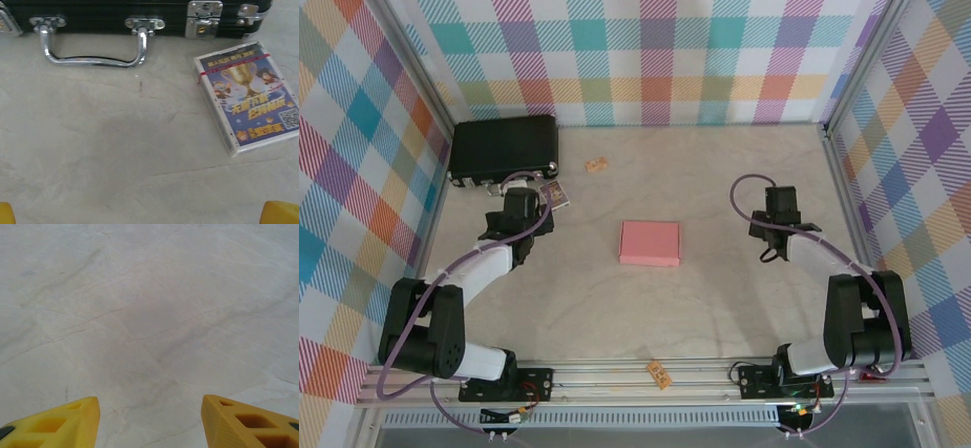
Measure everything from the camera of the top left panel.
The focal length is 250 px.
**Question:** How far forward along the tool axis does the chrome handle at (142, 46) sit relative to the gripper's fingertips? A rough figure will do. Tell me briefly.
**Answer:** 16 centimetres from the fingertips.

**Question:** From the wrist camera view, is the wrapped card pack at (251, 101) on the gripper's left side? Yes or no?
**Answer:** No.

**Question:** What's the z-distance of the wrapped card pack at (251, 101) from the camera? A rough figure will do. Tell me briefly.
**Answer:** Around 19 centimetres.

